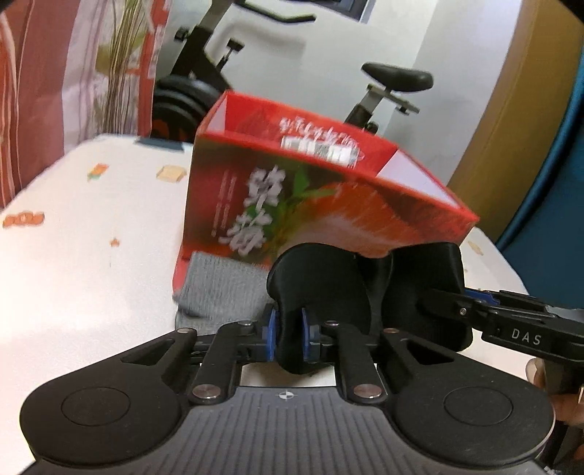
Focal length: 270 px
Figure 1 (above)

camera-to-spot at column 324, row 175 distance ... 19.4 cm
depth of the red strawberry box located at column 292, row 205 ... 20.6 cm
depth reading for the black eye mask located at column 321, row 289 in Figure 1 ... 14.3 cm
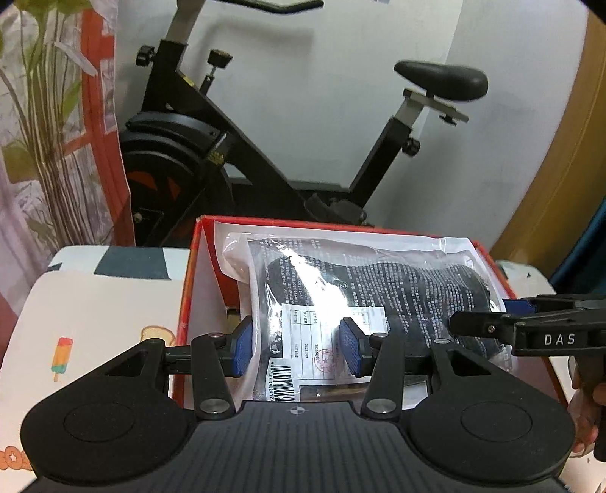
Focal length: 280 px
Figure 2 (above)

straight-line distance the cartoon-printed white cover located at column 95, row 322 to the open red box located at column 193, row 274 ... 17.4 cm
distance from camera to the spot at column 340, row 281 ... 16.8 cm
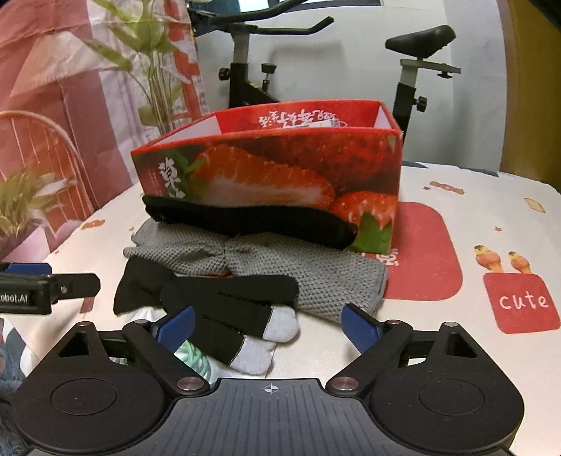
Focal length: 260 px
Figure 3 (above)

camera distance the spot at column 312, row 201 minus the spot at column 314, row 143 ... 3.5 cm
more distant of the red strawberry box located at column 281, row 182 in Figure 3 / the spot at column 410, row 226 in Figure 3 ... the spot at column 410, row 226 in Figure 3
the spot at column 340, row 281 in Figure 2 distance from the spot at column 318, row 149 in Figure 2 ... 89.4 cm
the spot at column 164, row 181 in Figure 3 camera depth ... 29.8 cm
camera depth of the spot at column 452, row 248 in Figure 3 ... 24.3 cm
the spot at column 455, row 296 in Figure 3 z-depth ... 19.4 cm
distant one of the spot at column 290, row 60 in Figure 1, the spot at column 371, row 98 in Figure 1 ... the spot at column 290, row 60 in Figure 1
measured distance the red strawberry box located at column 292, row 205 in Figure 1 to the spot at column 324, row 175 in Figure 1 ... 3.3 cm
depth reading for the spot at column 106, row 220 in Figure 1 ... 23.9 cm
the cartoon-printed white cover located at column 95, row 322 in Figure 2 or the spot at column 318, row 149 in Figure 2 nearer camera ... the cartoon-printed white cover located at column 95, row 322 in Figure 2
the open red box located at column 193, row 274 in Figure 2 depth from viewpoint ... 17.0 cm
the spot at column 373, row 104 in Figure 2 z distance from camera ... 86.3 cm
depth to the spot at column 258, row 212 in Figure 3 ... 24.2 cm
